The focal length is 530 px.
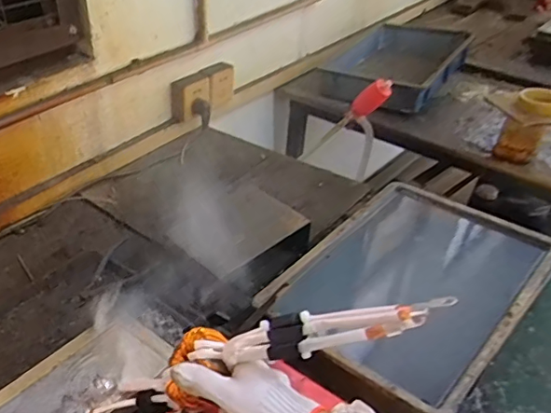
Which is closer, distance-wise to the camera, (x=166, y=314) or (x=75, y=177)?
(x=166, y=314)

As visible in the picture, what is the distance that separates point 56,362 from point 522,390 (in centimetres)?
166.1

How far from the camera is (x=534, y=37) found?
1.877 m

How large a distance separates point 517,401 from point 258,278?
1.269 meters

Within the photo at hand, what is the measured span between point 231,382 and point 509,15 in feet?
7.105

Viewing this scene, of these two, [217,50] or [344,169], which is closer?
[217,50]

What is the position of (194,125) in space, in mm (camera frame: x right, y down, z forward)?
(-196, -190, 1282)

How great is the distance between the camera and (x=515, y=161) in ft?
4.486

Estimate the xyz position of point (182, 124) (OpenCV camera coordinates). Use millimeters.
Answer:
(-225, -193, 1284)

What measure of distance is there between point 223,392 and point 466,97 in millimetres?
1401

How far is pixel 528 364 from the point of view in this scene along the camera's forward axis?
1.940 metres

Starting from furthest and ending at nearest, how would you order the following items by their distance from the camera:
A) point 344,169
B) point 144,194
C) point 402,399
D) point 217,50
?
point 344,169
point 217,50
point 144,194
point 402,399

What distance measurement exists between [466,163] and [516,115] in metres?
0.183

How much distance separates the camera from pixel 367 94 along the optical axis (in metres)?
1.387

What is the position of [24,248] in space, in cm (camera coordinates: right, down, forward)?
(-46.5, 7.5, 93.4)

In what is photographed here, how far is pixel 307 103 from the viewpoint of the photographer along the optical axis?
1637 mm

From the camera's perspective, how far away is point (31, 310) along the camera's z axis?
2.580ft

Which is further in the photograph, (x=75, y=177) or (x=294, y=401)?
(x=75, y=177)

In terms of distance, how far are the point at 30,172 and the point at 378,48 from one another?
125.9 cm

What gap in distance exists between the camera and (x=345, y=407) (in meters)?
0.456

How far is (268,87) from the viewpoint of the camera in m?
1.583

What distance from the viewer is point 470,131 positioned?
4.776 ft

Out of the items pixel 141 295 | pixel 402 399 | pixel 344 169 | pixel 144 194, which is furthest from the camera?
pixel 344 169
